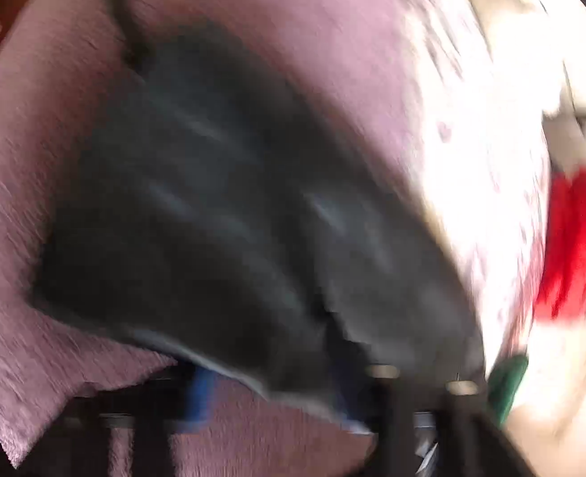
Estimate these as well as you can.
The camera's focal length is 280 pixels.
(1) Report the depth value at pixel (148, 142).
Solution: 10.3 centimetres
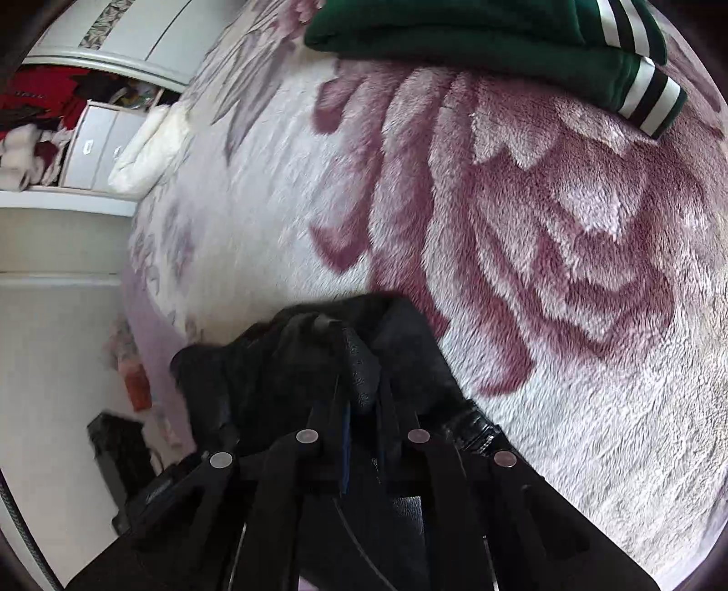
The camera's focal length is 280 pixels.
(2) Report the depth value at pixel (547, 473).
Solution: 12.7 centimetres
